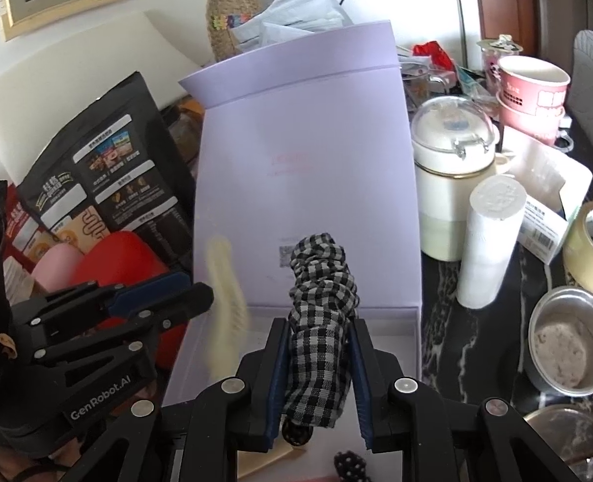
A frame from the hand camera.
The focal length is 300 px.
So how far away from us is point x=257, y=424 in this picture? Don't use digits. seven centimetres
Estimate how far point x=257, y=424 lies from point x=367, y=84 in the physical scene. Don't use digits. twenty-eight centimetres
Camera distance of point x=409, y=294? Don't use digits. twenty-three centimetres
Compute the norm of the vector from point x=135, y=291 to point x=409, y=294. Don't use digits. twenty centimetres
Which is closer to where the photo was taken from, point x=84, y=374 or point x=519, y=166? point x=84, y=374
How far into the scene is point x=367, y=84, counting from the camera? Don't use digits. twenty-five centimetres
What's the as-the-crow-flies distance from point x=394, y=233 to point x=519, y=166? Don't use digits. eighteen centimetres
